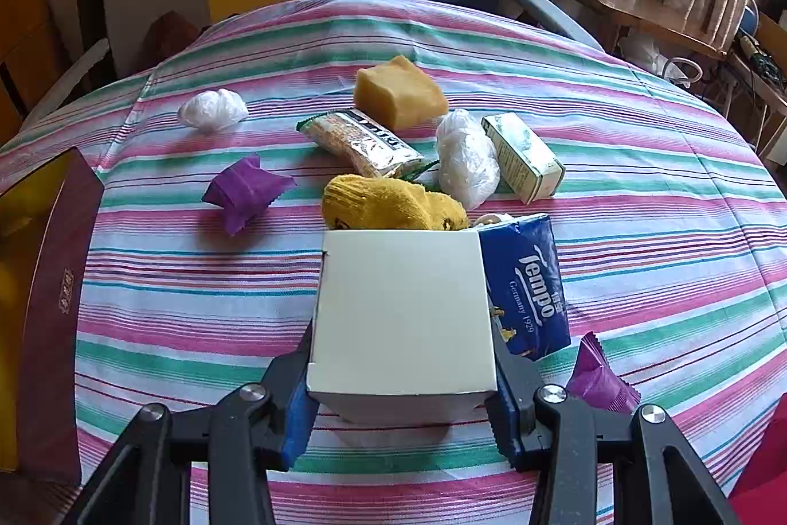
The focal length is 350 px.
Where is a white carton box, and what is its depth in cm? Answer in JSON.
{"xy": [400, 319], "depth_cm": 9.2}
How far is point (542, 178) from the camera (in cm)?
23.2
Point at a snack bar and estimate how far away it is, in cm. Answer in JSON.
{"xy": [360, 141], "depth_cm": 24.7}
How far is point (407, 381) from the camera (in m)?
0.082
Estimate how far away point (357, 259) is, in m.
0.103
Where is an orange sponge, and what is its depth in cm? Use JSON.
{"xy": [400, 92], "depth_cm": 27.9}
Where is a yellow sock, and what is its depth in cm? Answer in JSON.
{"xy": [392, 201], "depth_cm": 17.5}
